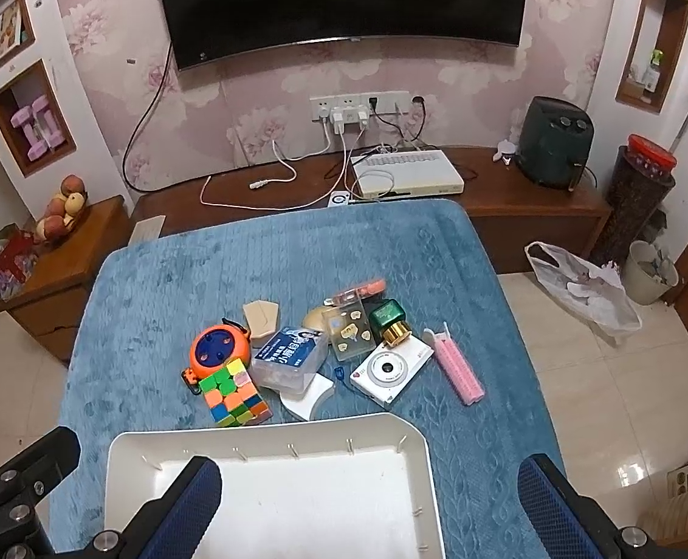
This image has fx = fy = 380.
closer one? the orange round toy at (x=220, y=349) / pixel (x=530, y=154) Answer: The orange round toy at (x=220, y=349)
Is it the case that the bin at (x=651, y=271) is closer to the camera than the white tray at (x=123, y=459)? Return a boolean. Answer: False
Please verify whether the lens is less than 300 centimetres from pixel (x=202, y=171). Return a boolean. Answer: True
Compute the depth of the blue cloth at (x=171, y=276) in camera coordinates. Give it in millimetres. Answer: 558 millimetres
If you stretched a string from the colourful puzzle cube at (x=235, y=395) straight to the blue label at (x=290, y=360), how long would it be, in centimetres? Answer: 6.8 centimetres
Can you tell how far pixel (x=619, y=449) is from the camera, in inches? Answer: 35.1 inches
